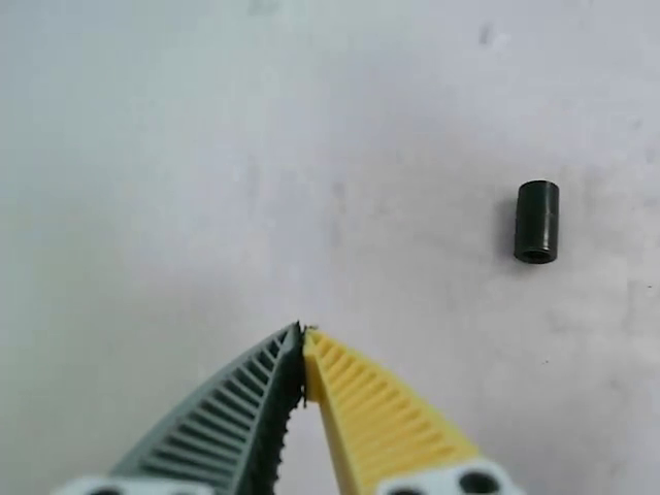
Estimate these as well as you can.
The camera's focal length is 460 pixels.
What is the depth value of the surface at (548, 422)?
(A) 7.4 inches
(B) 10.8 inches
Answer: A
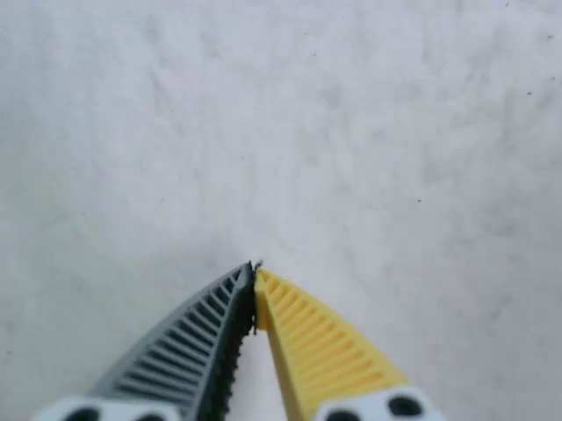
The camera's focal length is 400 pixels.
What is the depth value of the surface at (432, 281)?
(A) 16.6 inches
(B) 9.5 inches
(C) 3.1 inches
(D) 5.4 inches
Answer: D
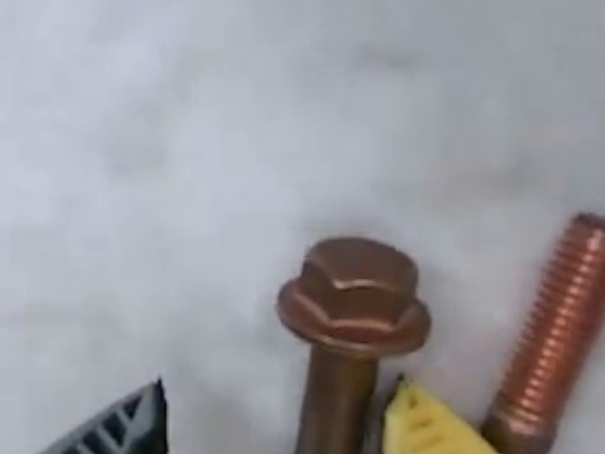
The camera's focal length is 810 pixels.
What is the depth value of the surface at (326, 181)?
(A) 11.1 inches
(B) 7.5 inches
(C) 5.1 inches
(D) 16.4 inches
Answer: C
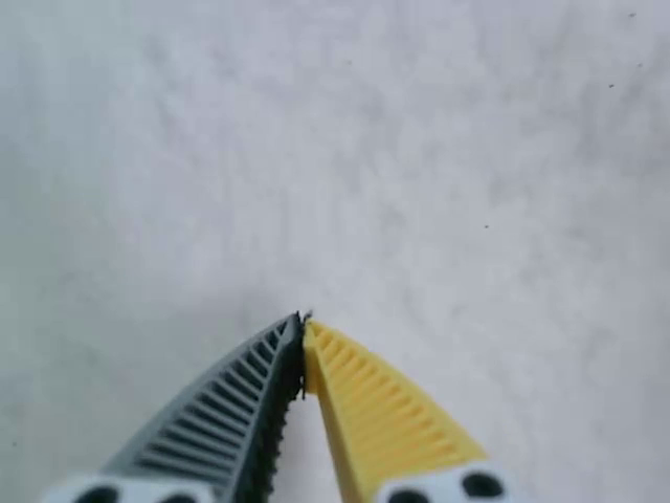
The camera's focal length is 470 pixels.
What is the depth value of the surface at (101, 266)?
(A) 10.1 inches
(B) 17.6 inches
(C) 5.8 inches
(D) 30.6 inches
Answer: C
